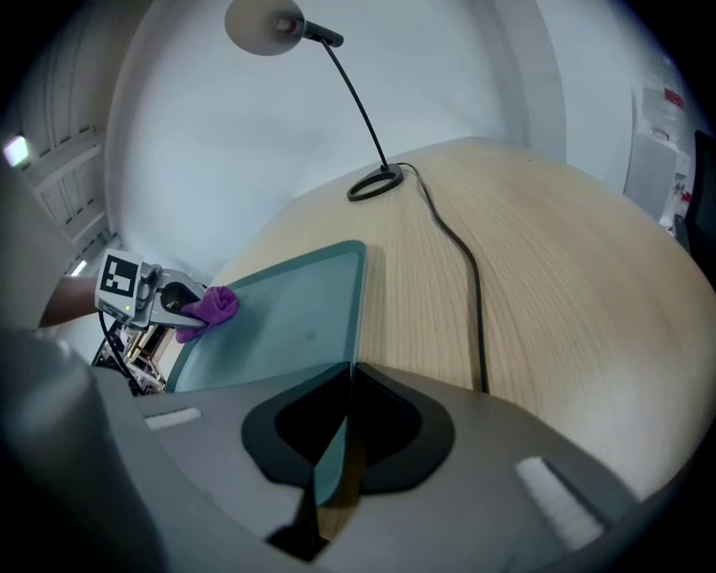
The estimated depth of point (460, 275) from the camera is 123 millimeters.
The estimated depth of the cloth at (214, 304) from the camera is 205 millimeters.
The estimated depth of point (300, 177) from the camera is 754 millimeters.
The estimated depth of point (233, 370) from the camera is 149 millimeters.
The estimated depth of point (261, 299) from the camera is 217 millimeters.
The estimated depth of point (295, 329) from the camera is 154 millimeters.
